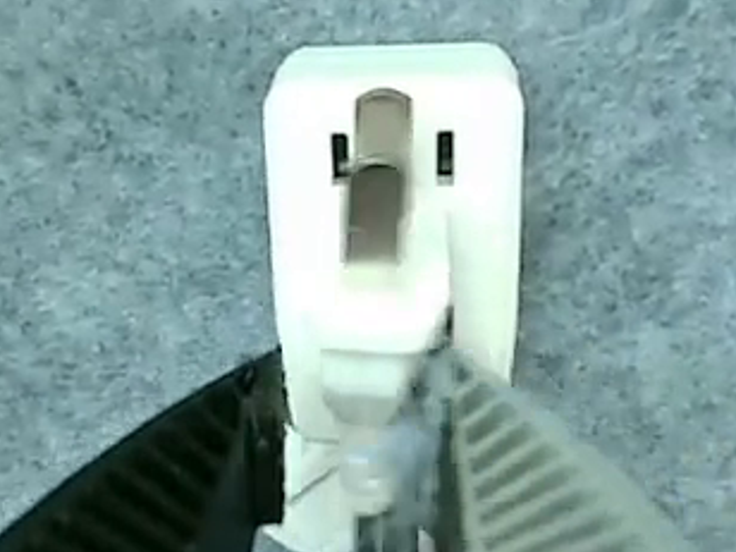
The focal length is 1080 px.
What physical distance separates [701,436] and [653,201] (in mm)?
37

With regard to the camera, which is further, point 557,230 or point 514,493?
point 557,230

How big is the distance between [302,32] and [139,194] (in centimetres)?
3.1

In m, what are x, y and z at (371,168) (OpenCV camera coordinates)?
(0.000, -0.012, 0.116)

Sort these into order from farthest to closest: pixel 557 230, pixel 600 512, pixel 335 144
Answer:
pixel 557 230, pixel 335 144, pixel 600 512

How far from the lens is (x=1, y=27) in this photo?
13.4 cm

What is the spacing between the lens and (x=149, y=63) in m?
0.136

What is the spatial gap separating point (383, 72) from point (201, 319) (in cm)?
4.9

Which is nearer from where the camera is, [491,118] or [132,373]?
[491,118]

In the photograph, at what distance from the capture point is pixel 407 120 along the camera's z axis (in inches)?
4.66

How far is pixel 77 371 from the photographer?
15.6 cm

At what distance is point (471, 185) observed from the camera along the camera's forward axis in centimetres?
12.4

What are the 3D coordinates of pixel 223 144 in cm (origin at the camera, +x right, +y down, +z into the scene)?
(-1.9, -1.7, 14.0)

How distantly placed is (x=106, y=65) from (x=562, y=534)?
8.1 centimetres

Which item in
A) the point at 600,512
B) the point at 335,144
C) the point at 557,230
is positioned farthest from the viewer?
the point at 557,230

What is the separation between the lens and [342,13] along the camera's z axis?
0.434 feet

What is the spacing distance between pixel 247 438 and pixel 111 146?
4.7 centimetres

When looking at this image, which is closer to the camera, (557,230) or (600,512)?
(600,512)

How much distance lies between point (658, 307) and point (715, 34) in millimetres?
37

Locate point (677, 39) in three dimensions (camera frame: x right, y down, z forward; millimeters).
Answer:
(38, -29, 132)

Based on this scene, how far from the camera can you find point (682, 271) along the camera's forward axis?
14.5 centimetres

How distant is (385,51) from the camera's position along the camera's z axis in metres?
0.129

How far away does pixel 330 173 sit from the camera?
12.3 centimetres
